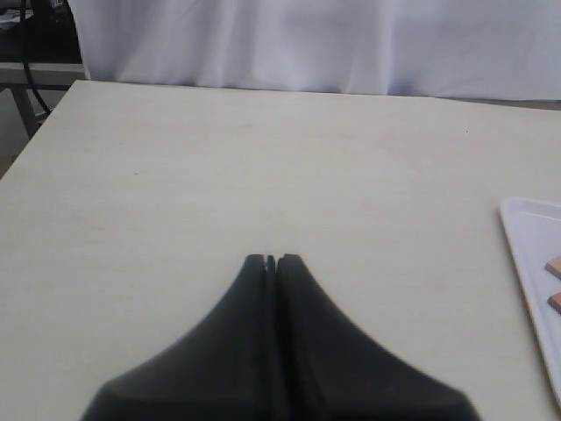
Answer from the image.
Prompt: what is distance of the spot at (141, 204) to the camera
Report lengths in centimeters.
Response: Roughly 41.3 centimeters.

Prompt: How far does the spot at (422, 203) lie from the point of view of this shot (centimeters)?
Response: Maybe 44.6 centimeters.

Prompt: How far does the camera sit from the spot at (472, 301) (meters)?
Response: Close to 0.345 meters.

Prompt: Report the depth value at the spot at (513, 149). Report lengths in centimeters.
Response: Estimated at 55.6 centimeters.

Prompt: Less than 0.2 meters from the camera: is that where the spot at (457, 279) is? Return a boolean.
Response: False

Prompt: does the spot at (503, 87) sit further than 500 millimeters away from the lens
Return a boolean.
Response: True

